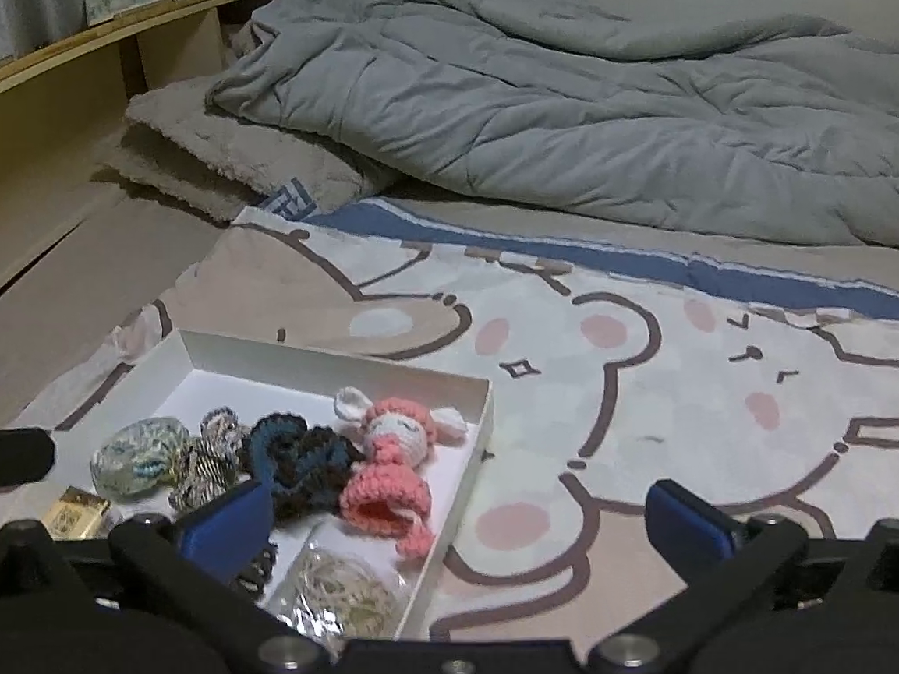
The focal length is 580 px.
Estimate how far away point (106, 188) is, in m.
0.849
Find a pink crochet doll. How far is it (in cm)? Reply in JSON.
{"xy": [387, 502], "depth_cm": 36.5}
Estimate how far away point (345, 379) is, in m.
0.477
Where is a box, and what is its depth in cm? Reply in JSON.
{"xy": [197, 372], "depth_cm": 52.6}
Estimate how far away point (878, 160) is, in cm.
62.3
